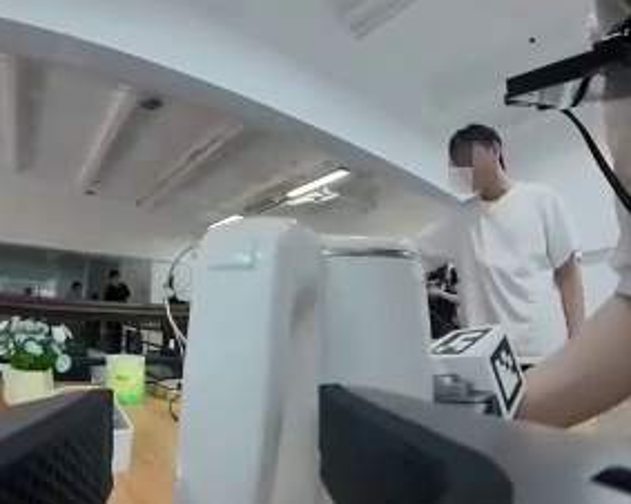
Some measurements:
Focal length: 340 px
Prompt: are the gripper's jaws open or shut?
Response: open

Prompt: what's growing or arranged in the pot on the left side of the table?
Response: white flowers with green leaves

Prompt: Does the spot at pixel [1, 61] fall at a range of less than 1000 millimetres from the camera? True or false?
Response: false

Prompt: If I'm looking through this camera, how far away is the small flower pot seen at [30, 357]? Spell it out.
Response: four hundred eighty-eight millimetres

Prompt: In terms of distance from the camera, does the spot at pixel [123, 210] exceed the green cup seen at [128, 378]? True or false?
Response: true

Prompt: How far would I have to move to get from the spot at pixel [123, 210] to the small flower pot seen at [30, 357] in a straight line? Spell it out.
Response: six thousand six hundred sixty-four millimetres

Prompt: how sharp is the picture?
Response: it's a bit soft and blurry, without much fine detail.

